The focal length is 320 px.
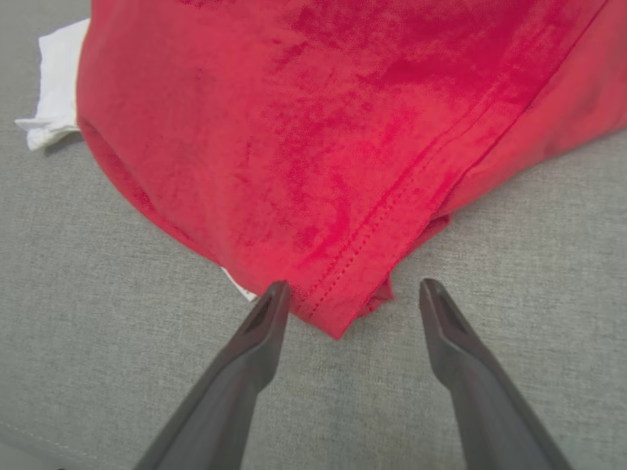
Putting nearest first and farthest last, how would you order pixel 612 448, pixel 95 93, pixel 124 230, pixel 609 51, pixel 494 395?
1. pixel 494 395
2. pixel 612 448
3. pixel 609 51
4. pixel 95 93
5. pixel 124 230

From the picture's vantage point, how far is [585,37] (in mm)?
118

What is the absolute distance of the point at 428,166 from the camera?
4.63 inches

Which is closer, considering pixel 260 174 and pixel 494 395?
pixel 494 395

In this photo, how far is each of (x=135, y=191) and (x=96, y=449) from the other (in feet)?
0.384

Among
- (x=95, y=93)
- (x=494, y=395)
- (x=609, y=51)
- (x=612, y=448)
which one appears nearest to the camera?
(x=494, y=395)

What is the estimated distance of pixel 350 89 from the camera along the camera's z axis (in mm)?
128

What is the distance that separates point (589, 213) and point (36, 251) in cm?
27.1

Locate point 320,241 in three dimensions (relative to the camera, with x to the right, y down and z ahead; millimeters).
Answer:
(3, 3, 124)

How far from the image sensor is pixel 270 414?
12.6 cm

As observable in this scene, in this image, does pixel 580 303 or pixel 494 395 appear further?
pixel 580 303

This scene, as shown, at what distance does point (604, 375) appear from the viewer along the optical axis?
96 mm

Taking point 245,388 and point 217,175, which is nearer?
point 245,388

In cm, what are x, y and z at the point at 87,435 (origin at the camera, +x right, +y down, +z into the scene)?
(-10.2, 9.0, 14.6)

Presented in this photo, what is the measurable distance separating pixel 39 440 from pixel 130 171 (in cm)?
13.4

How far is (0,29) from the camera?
1.090 feet

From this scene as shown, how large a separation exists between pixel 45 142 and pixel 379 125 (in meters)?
0.199

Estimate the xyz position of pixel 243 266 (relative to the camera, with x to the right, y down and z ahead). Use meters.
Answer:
(-0.027, 0.013, 0.129)

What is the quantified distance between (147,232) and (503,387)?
0.552 feet

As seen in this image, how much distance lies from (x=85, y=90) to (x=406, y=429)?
7.49 inches

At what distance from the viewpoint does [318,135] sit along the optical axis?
130 millimetres

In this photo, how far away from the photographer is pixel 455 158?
117 millimetres

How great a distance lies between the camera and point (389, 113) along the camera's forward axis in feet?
0.421
